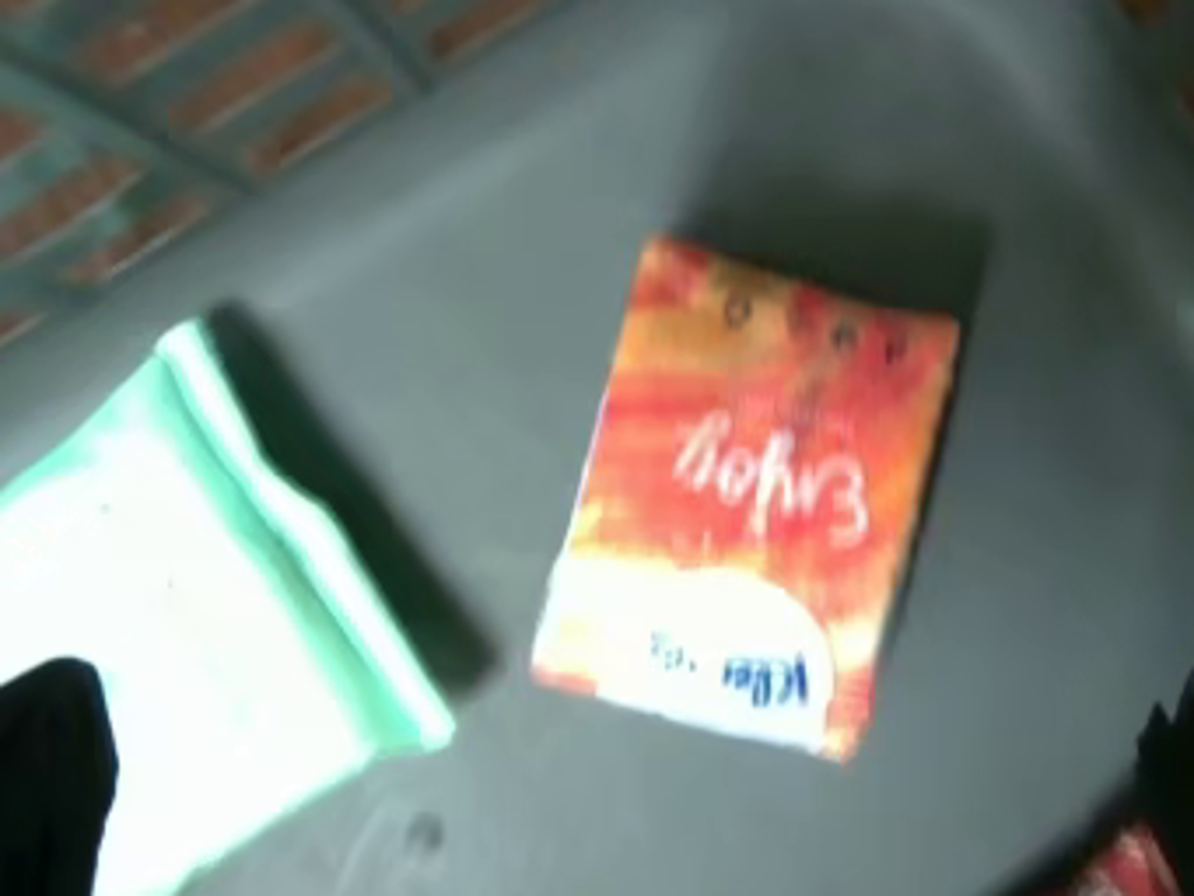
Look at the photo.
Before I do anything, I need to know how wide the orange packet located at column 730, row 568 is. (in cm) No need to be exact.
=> approx. 5 cm
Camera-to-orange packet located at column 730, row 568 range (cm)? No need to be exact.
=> approx. 18 cm
